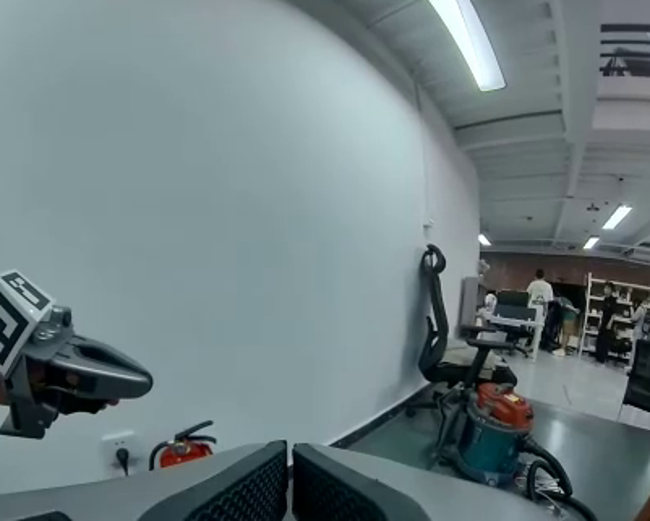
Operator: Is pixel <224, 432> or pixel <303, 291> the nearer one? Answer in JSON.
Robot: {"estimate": "pixel <224, 432>"}
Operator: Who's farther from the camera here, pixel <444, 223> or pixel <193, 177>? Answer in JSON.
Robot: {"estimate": "pixel <444, 223>"}
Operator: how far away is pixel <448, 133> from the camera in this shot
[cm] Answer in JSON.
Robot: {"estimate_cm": 233.7}
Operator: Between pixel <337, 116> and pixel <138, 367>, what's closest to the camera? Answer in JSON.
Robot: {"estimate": "pixel <138, 367>"}
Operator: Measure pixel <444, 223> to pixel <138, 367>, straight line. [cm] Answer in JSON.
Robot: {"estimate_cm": 227.8}
